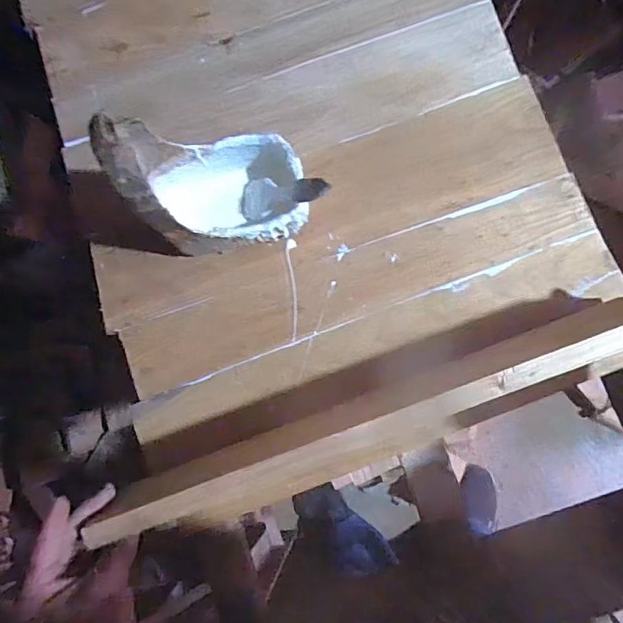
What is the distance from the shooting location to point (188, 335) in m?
0.561

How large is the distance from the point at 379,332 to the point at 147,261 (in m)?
0.284

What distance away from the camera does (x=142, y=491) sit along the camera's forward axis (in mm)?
462

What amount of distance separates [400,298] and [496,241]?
126 mm

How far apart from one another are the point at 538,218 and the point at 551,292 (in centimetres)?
8.5

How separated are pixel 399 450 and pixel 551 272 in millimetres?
258

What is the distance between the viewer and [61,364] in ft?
4.361

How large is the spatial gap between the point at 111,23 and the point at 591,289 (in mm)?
669

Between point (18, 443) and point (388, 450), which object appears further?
point (18, 443)

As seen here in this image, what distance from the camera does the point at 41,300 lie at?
1235 mm

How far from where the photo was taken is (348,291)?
1.809 ft

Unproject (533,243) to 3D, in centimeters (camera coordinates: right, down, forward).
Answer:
(24.8, -7.6, 53.9)

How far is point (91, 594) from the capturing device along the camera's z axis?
37.8 centimetres

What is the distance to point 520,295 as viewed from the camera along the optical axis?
0.538 m

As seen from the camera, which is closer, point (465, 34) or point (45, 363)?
point (465, 34)

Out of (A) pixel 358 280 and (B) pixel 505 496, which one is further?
(B) pixel 505 496

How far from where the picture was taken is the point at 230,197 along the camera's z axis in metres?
0.565

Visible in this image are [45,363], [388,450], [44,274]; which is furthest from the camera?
[45,363]

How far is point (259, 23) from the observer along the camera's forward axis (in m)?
0.615

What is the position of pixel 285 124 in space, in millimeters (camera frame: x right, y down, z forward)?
(-32, -229, 593)

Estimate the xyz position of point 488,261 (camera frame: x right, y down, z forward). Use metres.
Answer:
(0.198, -0.056, 0.542)

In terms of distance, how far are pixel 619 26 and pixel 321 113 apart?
3.018 ft

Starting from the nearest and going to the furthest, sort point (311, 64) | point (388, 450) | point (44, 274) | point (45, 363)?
1. point (388, 450)
2. point (311, 64)
3. point (44, 274)
4. point (45, 363)
